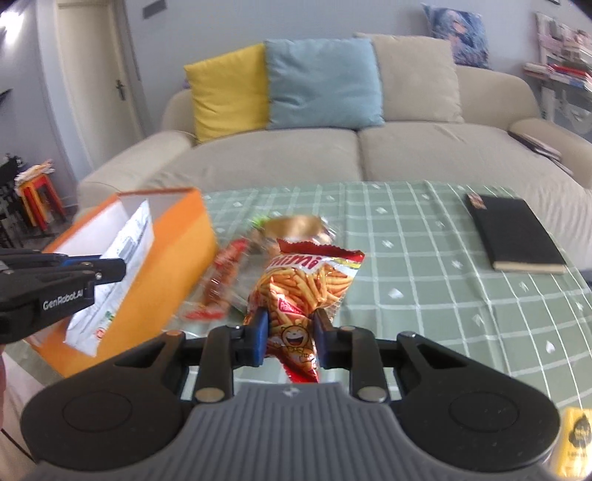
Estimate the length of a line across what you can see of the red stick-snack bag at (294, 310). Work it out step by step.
True size ≈ 6.6 cm
Opposite edges: (277, 357), (318, 245)
Size in the image = sqrt((318 - 277)^2 + (357 - 245)^2) = 119 px
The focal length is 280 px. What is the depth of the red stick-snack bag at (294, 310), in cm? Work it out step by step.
Depth = focal length * true size / size in the image = 280 * 6.6 / 119 = 15.5 cm
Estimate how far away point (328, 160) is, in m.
0.683
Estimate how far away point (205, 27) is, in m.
1.077
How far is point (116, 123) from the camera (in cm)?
223.1
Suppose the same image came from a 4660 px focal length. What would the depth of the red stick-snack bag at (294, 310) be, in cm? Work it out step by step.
Depth = focal length * true size / size in the image = 4660 * 6.6 / 119 = 258.5 cm
